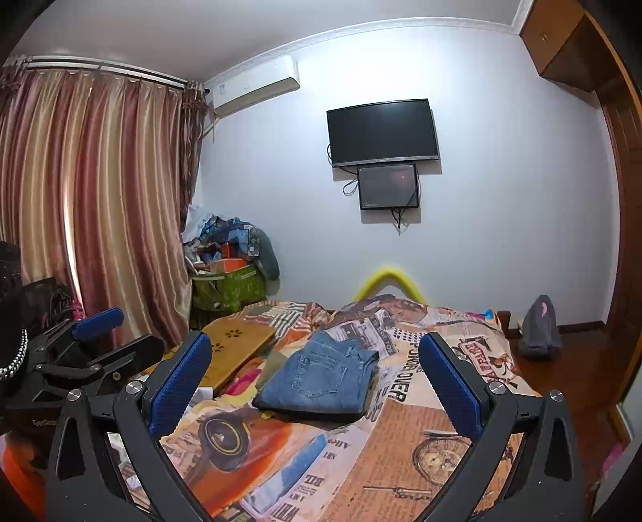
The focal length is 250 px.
I want to know how far the spot at <299, 132> is from the camera. -> From where the picture was taken, the spot at <299, 132> is about 5.6 feet away.
I want to know how far the spot at <345, 192> is from the camera. -> From where the picture was taken, the spot at <345, 192> is about 5.5 feet away.
I want to know how far the spot at <234, 368> is from the camera. -> From where the picture was taken, the spot at <234, 368> is about 2.5 feet away.
I want to know how far the spot at <490, 158> is from the camera. -> From where the picture was taken, the spot at <490, 158> is about 4.0 feet away.
I want to know how far the spot at <167, 216> is from the camera. -> From where the picture was taken, the spot at <167, 216> is about 5.6 feet away.
